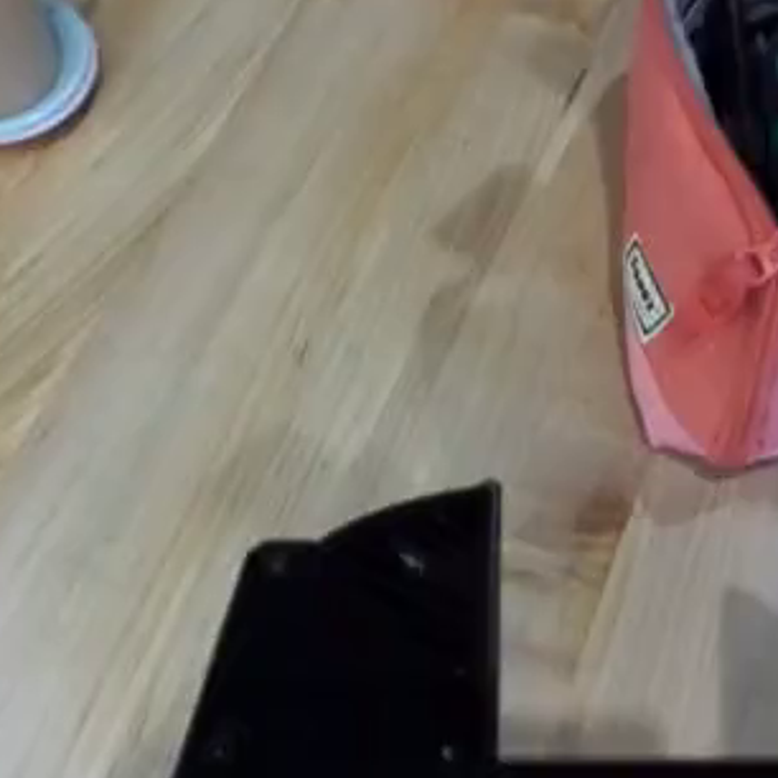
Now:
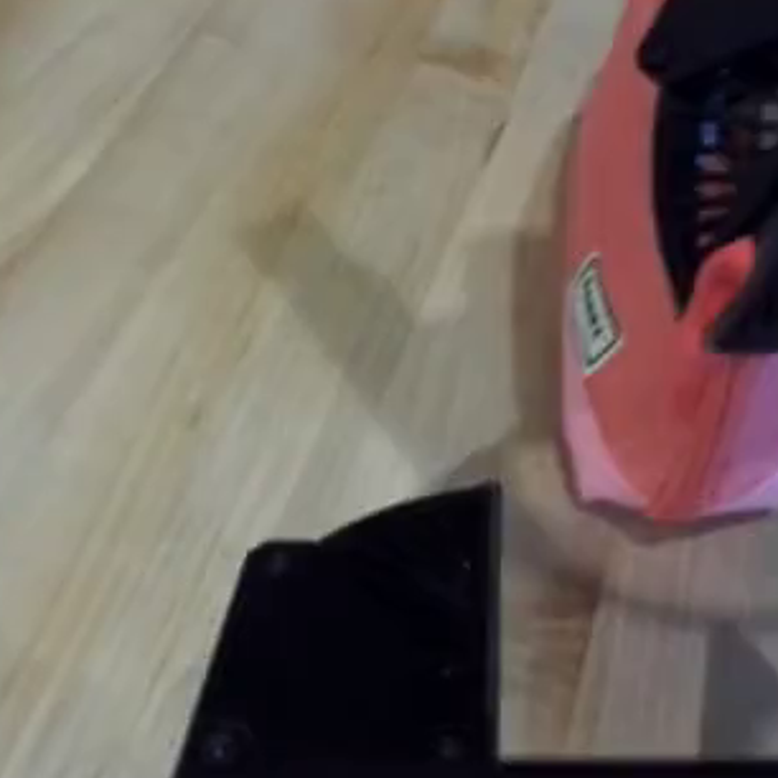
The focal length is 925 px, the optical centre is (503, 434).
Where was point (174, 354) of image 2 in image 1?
[287, 298]
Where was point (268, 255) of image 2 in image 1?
[365, 209]
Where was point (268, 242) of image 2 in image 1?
[365, 197]
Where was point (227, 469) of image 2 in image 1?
[327, 397]
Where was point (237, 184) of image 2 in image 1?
[344, 140]
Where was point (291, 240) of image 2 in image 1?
[387, 193]
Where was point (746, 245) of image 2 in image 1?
moved
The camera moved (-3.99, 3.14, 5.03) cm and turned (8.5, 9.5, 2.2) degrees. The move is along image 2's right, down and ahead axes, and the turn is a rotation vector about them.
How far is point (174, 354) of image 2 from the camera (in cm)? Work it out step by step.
Same point in image 1: (287, 298)
Lens distortion: small
With the camera's turn undone = (287, 298) rotated by (-8.5, -9.5, -2.2) degrees = (117, 445)
Parallax in y = 445 - 354 = 91 px
Pixels from centre = 445 - 434 = 11 px
Depth = (focal length * move down - pixels from centre * move ahead) / parallax = (925 * 3.14 - 11 * 5.03) / 91 = (2904.5 - 55.33) / 91 = 2849.17 / 91 = 31.3 cm
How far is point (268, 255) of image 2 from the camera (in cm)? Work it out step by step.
Same point in image 1: (365, 209)
Lens distortion: small
With the camera's turn undone = (365, 209) rotated by (-8.5, -9.5, -2.2) degrees = (202, 353)
Parallax in y = 353 - 255 = 98 px
Pixels from centre = 353 - 434 = -81 px
Depth = (focal length * move down - pixels from centre * move ahead) / parallax = (925 * 3.14 - (-81) * 5.03) / 98 = (2904.5 - (-407.43)) / 98 = 3311.93 / 98 = 33.8 cm
